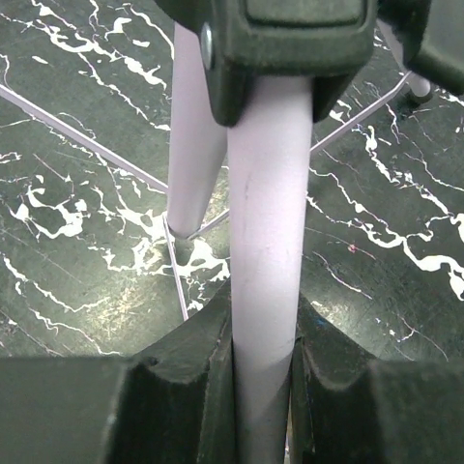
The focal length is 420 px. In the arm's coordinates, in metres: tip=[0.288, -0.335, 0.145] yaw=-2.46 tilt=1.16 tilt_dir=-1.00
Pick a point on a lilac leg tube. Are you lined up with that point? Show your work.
Lilac leg tube: pixel (269, 139)
Where the gripper would land if lowered vertically: (214, 315)
Gap right in the image: about -0.022 m (measured parallel to the ground, though from here the point appears right of the landing spot)
Gap up in the image: about 0.006 m
Image right, in the arm's axes = (cos(yaw), sin(yaw)) = (cos(-2.46), sin(-2.46)) = (-0.777, -0.630)
Image up, in the arm's axes = (-sin(yaw), cos(yaw)) = (0.630, -0.777)
Move = gap right * image right + gap up * image up = -0.022 * (-0.777, -0.630) + 0.006 * (0.630, -0.777) = (0.021, 0.009) m
New position = tip + move = (0.288, -0.335) + (0.021, 0.009) = (0.309, -0.326) m
Length of the move = sqrt(0.021^2 + 0.009^2) = 0.023 m
Lined up (within 0.02 m)? 0.023 >= 0.02, so no
